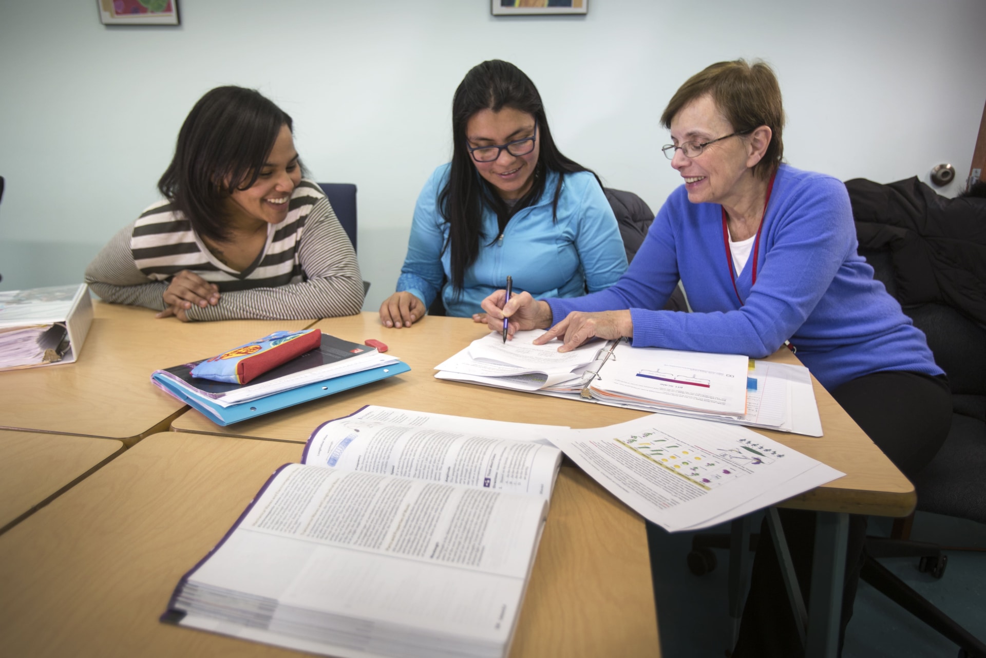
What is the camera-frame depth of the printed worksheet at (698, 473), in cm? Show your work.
Opposite edges: (552, 438), (831, 481)
Actual size across the line of sight: about 33.4 cm
Apparent size = sqrt((831 - 552)^2 + (481 - 438)^2) = 282 px
Focal length: about 560 px
Distance = focal length * actual size / apparent size = 560 * 33.4 / 282 = 66.3 cm
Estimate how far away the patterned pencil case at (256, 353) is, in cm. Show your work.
Opposite edges: (194, 377), (318, 329)
Actual size across the line of sight: about 21.3 cm
Apparent size = sqrt((318 - 194)^2 + (377 - 329)^2) = 133 px
Distance = focal length * actual size / apparent size = 560 * 21.3 / 133 = 89.7 cm
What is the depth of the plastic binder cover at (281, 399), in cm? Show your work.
Opposite edges: (153, 372), (407, 371)
Actual size across the line of sight: about 38.9 cm
Apparent size = sqrt((407 - 153)^2 + (372 - 371)^2) = 254 px
Distance = focal length * actual size / apparent size = 560 * 38.9 / 254 = 85.8 cm
